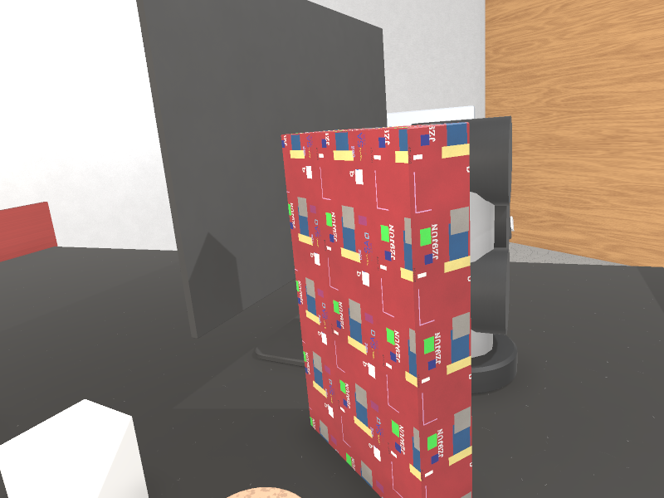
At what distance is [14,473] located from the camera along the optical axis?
0.391 m

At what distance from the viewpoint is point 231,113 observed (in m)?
0.526

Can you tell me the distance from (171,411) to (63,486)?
22.0cm

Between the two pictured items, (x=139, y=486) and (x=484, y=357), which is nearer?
(x=139, y=486)

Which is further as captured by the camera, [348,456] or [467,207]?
[348,456]

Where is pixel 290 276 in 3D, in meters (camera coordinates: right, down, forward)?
(-0.055, 0.037, 0.650)

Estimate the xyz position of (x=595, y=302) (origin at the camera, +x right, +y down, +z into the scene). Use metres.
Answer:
(0.447, 0.091, 0.821)

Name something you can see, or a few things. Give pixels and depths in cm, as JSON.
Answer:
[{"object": "box", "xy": [387, 300], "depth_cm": 36.4}, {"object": "monitor", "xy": [236, 129], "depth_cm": 53.3}]

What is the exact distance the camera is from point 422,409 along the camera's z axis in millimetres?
359

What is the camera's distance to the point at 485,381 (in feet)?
1.888

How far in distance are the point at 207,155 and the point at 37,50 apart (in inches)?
97.31

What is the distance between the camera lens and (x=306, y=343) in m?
0.513

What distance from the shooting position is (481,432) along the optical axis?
0.512m

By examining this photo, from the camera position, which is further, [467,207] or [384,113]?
[384,113]

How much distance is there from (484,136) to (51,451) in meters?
0.520

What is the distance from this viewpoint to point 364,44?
83.8 cm

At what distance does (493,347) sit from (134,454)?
43.1cm

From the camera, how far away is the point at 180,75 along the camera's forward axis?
456 millimetres
